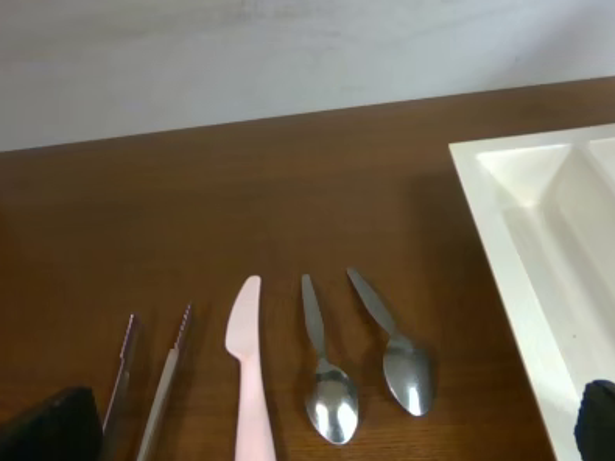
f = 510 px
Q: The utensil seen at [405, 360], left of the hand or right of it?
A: right
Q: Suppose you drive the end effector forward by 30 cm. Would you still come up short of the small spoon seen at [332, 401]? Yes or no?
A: no
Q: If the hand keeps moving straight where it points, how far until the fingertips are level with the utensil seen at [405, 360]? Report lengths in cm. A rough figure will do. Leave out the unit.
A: 15
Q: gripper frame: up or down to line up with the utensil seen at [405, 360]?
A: down
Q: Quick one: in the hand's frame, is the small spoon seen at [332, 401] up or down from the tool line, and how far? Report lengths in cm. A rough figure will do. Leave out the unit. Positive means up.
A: -13
